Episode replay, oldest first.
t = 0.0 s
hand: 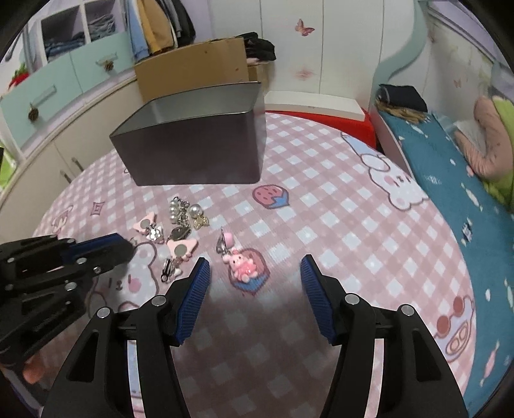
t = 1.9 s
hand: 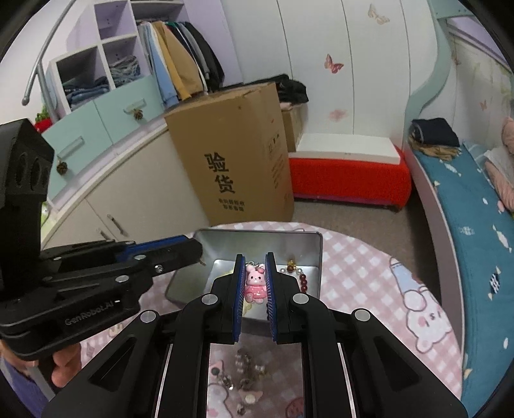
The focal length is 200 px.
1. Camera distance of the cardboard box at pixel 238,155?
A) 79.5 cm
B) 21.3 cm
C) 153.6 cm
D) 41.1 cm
A
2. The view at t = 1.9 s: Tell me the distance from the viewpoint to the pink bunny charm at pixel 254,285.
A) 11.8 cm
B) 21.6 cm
A
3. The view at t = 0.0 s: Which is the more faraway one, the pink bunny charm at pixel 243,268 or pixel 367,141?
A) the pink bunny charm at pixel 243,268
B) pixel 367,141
B
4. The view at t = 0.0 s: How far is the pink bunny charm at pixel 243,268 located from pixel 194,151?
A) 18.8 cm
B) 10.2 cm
B
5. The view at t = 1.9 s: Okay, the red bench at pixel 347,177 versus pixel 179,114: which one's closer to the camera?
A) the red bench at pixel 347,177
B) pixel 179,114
B
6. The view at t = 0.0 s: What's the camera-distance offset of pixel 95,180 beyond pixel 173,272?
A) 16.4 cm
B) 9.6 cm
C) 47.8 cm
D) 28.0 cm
B
